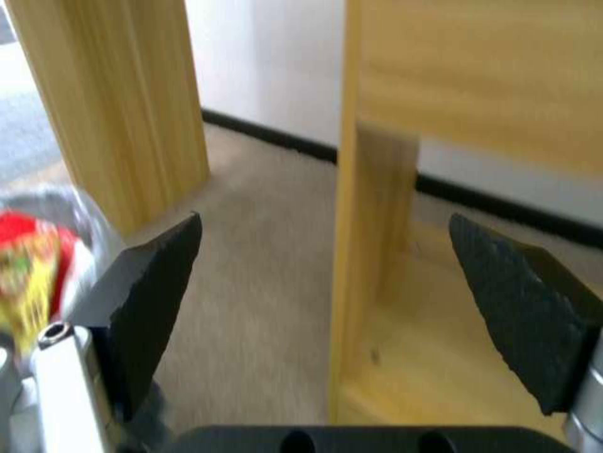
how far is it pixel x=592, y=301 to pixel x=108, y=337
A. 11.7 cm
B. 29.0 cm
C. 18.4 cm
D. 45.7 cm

A

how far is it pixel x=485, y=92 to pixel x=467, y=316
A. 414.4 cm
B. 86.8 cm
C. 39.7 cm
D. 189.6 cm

C

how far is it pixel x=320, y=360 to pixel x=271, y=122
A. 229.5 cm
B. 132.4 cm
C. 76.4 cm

C

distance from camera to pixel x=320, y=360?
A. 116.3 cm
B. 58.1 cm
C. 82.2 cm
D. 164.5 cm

B

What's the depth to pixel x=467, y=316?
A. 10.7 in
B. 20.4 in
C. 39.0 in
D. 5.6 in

B

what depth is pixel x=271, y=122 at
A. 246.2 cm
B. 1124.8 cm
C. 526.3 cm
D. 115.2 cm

D

